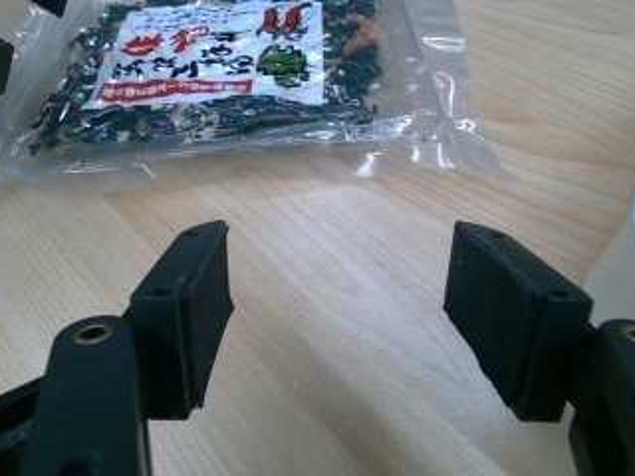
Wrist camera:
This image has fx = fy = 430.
- Check if point (167,264) is closer to camera than point (366,84). Return a boolean.
- true
- i need the depth for point (544,217)
A rough figure will do. Answer in a sentence.
- It's 18 centimetres away.
- Compared with point (118,233), is point (417,431) farther from the camera? Return a boolean.
- false
